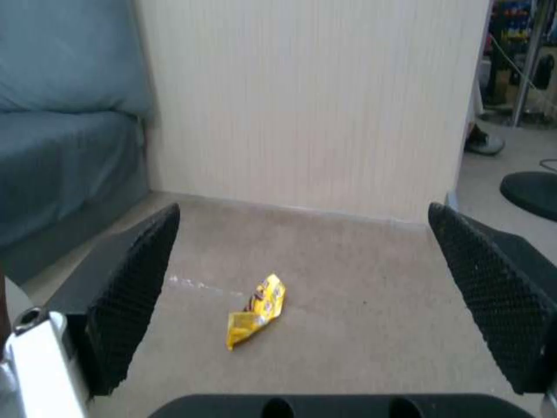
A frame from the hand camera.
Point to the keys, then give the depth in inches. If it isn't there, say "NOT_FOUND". NOT_FOUND
Judge whether the spot at pixel (531, 76) lies more than 200 inches away from the camera. Reply YES or NO. NO.
How far away does the spot at pixel (356, 46) sit from the point where this was shot? About 35.4 inches.
